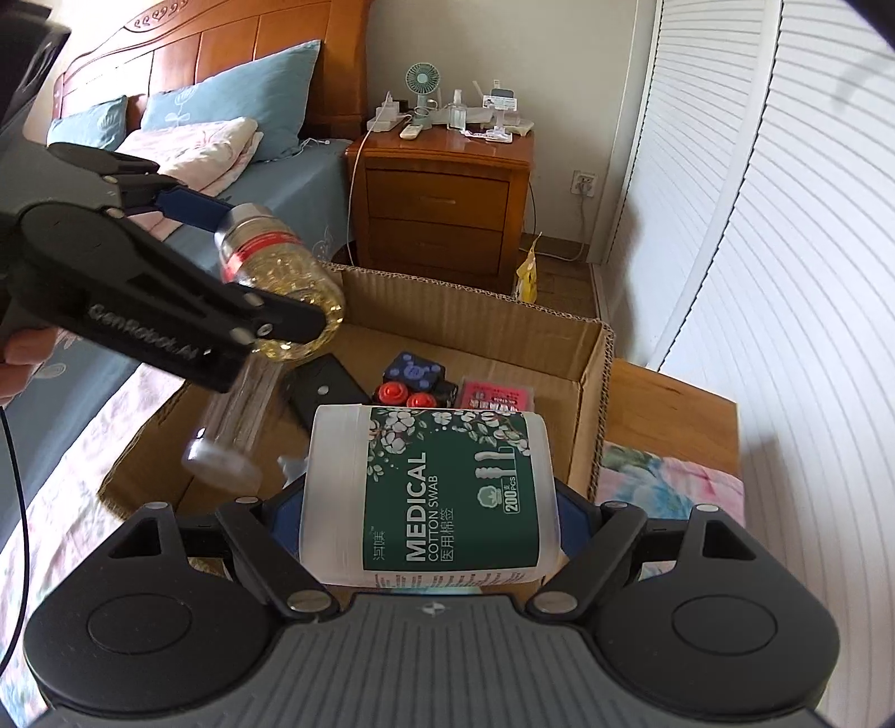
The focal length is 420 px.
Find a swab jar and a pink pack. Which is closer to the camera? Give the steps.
Swab jar: pixel (437, 493), depth ≈ 11.5 cm
Pink pack: pixel (497, 398), depth ≈ 29.3 cm
Depths: 11.5 < 29.3
Closer: swab jar
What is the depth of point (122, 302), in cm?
8.1
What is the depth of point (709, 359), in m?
0.524
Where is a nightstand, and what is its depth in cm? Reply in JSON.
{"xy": [442, 190], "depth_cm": 98.2}
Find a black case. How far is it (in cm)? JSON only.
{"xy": [325, 392], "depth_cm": 29.3}
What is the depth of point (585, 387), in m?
0.303
